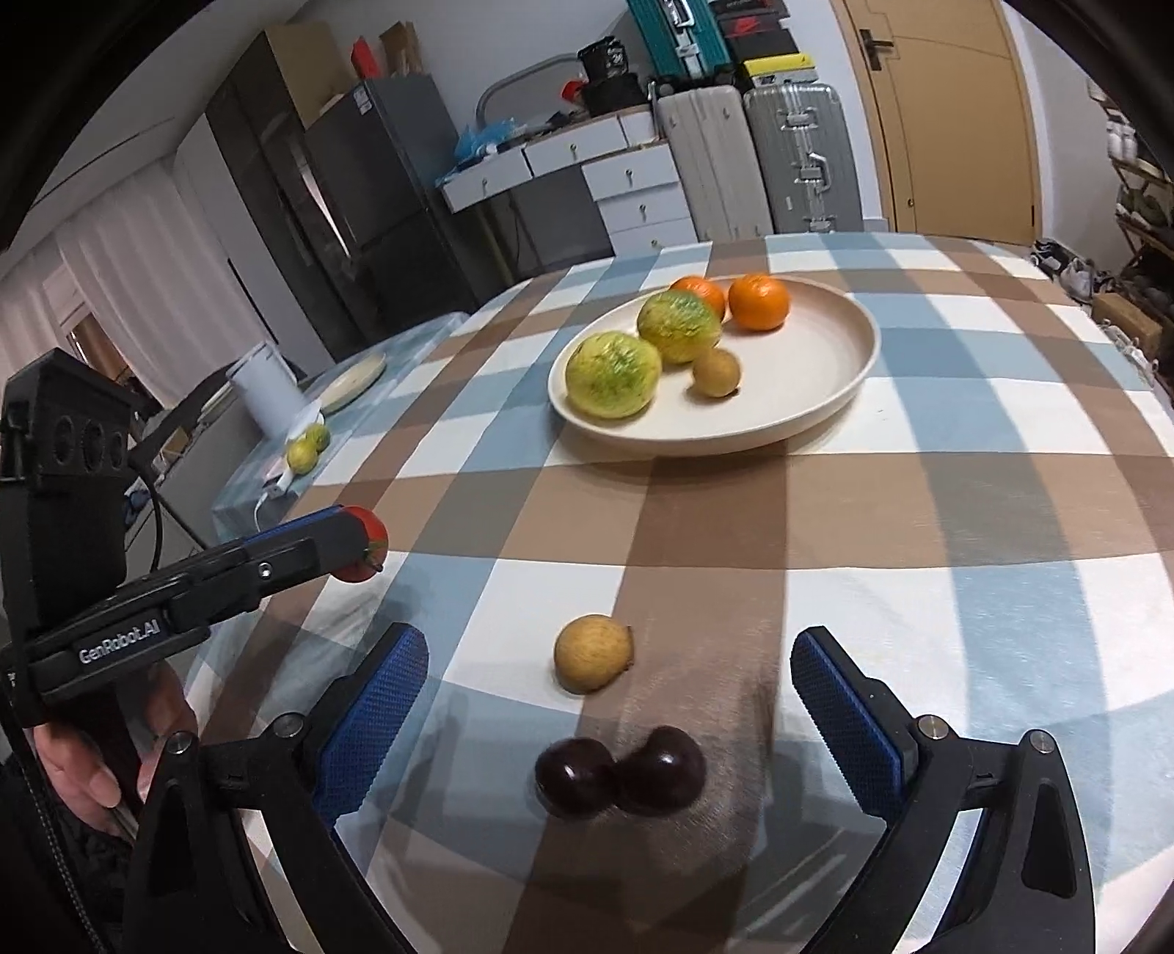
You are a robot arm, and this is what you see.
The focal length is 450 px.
<question>Does the loose longan at x=594, y=652 stretch wider than 50 millimetres?</question>
<answer>No.</answer>
<question>How far do you reckon the white jug at x=268, y=394 is from the loose longan at x=594, y=652?</question>
<answer>1101 millimetres.</answer>
<question>Please compare the white jug at x=268, y=394 and the loose longan at x=594, y=652 and say which is nearer to the camera.</question>
<answer>The loose longan.</answer>
